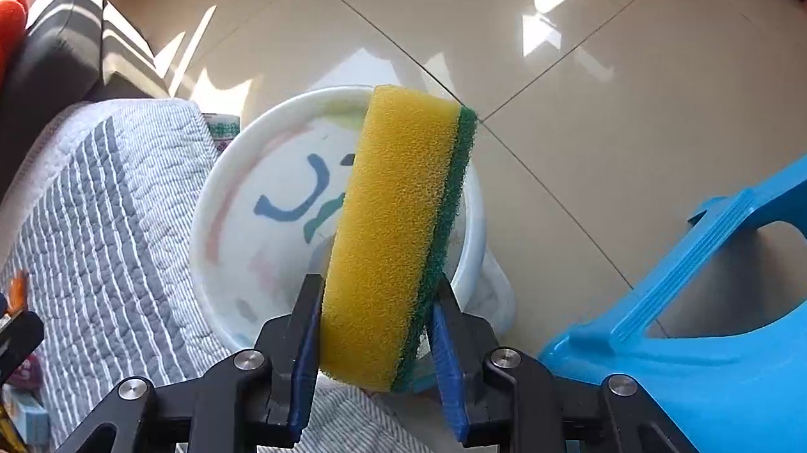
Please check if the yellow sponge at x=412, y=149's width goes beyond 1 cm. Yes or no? Yes.
